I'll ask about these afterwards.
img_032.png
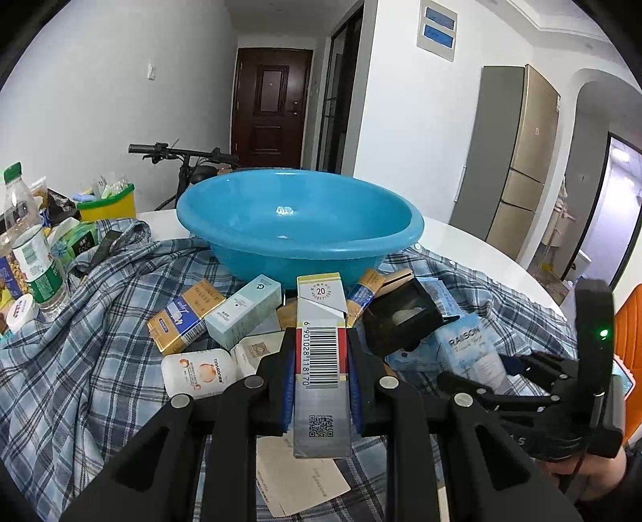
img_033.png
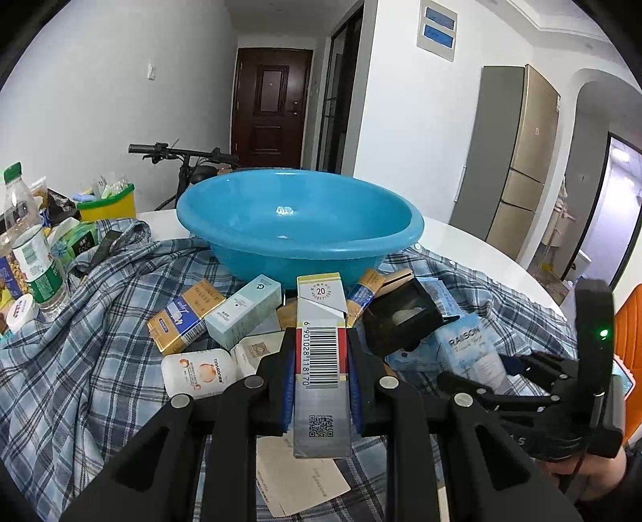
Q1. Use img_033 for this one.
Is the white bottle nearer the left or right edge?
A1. Left.

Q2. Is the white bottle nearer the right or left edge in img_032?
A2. Left.

